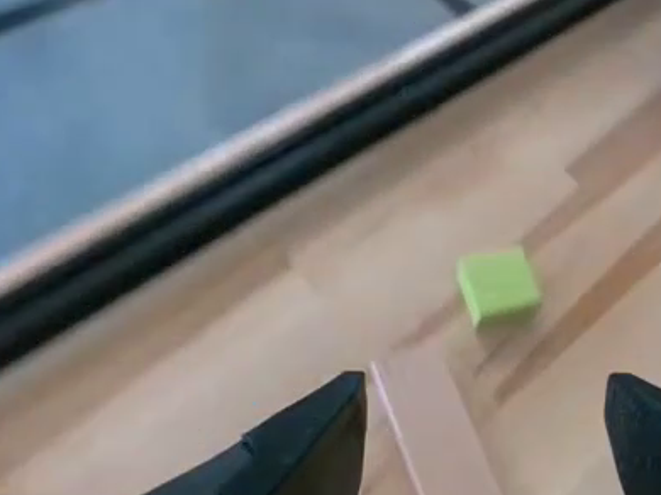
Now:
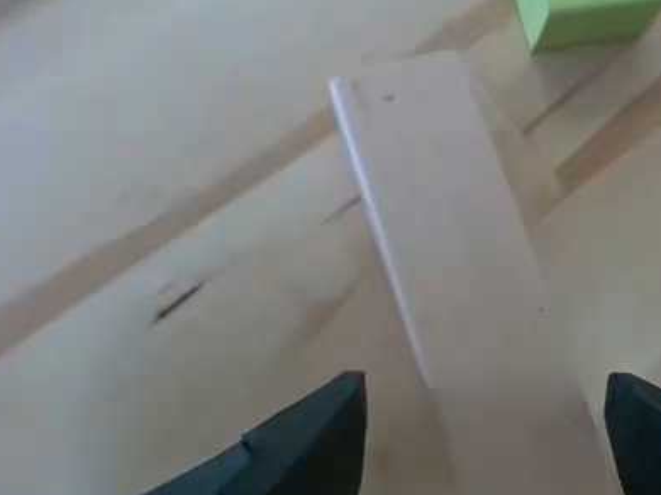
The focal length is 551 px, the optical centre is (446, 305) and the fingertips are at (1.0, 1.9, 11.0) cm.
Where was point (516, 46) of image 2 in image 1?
[465, 326]
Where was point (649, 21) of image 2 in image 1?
[537, 310]
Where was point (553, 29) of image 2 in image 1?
[485, 319]
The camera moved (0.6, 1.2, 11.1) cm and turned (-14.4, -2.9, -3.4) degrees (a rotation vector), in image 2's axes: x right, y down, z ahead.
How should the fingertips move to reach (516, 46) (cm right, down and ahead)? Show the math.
Same point in image 1: (465, 326)
Lens distortion: small
Without the rotation = (465, 326) rotated by (14.4, 2.9, 3.4) degrees = (497, 188)
Shift in y = 188 − 46 = 142 px
Pixels from centre = 188 − 305 = -117 px
Depth = (focal length × move down − pixels from centre × move ahead) / shift = (551 × 1.2 − (-117) × 11.1) / 142 = (661.2 − (-1298.7)) / 142 = 1959.9 / 142 = 13.8 cm
Right of the camera = (x − centre x) × depth / focal length = (516 − 446) × 13.8 / 551 = 1.8 cm
Down from the camera = (y − centre y) × depth / focal length = (46 − 305) × 13.8 / 551 = -6.5 cm
From the fingertips = (right, down, depth) − fingertips = (1.8, -6.5, 13.8) − (1.0, 1.9, 11.0) = (0.8, -8.4, 2.8) cm
Between the fingers? no
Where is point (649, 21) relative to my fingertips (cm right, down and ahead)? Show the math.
Same point in image 1: (537, 310)
Lens distortion: small
Without the rotation = (537, 310) rotated by (14.4, 2.9, 3.4) degrees = (573, 175)
Shift in y = 175 − 21 = 154 px
Pixels from centre = 175 − 305 = -130 px
Depth = (focal length × move down − pixels from centre × move ahead) / shift = (551 × 1.2 − (-130) × 11.1) / 154 = (661.2 − (-1443)) / 154 = 2104.2 / 154 = 13.7 cm
Right of the camera = (x − centre x) × depth / focal length = (649 − 446) × 13.7 / 551 = 5.0 cm
Down from the camera = (y − centre y) × depth / focal length = (21 − 305) × 13.7 / 551 = -7.1 cm
From the fingertips = (right, down, depth) − fingertips = (5.0, -7.1, 13.7) − (1.0, 1.9, 11.0) = (4.0, -9.0, 2.7) cm
Between the fingers? no
